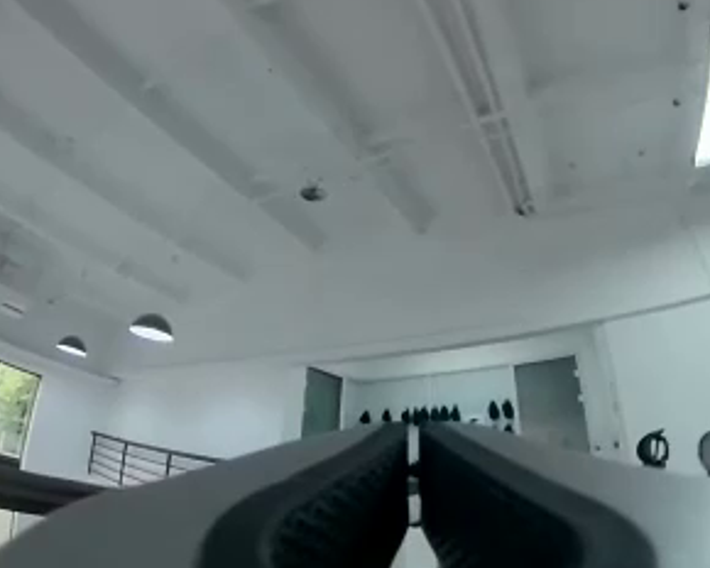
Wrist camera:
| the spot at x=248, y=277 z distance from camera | 535 centimeters |
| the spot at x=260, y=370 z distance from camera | 493 centimeters |
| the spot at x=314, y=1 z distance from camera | 203 centimeters |
